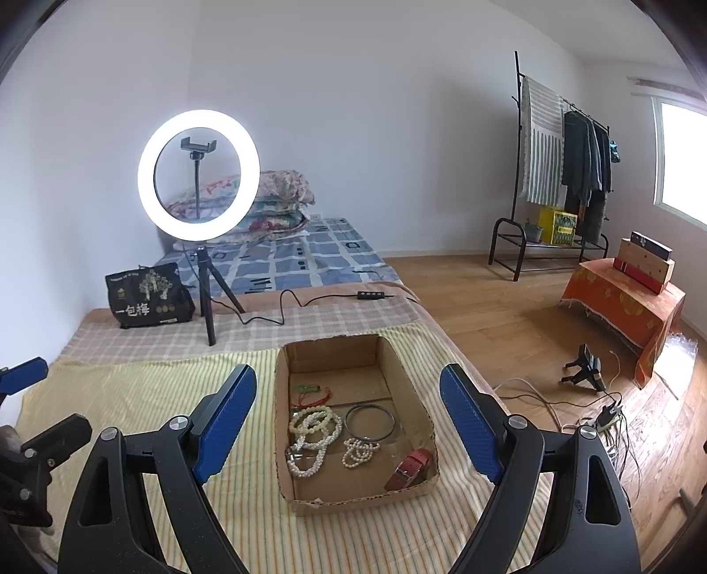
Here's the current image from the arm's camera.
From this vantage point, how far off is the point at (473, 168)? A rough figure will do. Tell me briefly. Around 172 cm.
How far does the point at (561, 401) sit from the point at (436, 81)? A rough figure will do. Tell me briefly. 198 cm or so.
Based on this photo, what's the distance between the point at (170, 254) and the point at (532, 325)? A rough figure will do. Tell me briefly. About 181 cm apart.
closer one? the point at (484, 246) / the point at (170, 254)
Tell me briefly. Pretty sure it's the point at (170, 254).
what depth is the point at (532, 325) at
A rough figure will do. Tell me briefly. Approximately 111 cm.
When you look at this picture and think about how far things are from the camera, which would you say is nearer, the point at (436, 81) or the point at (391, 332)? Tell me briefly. It's the point at (391, 332).
